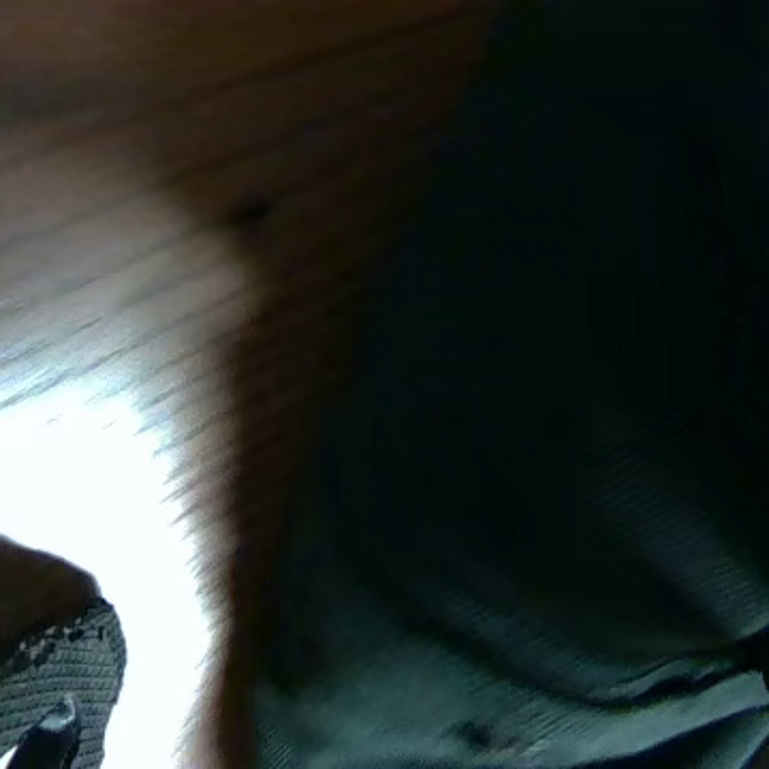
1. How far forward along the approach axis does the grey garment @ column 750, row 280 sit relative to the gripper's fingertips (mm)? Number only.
5
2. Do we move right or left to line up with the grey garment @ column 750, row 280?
right
